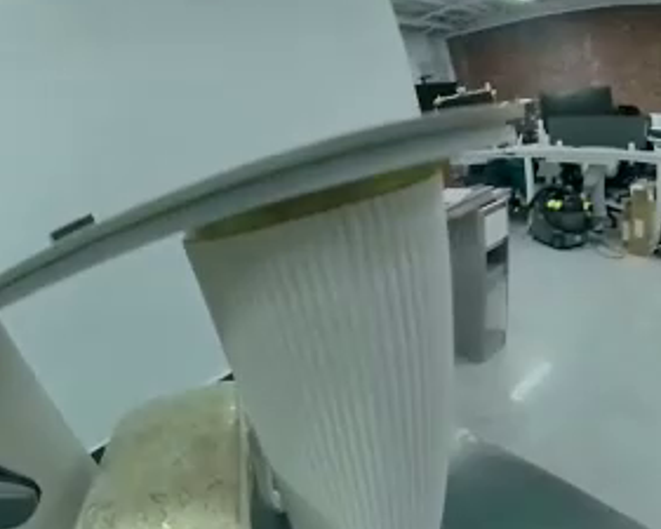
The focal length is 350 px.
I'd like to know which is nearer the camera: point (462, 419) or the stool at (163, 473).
the stool at (163, 473)
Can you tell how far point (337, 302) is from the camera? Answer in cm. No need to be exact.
approx. 30 centimetres
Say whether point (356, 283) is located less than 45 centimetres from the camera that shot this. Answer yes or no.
yes
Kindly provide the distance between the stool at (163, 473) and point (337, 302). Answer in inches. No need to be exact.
approx. 14 inches
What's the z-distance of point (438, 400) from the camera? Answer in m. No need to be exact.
approx. 0.38 metres
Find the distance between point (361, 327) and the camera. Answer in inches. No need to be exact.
approx. 12 inches
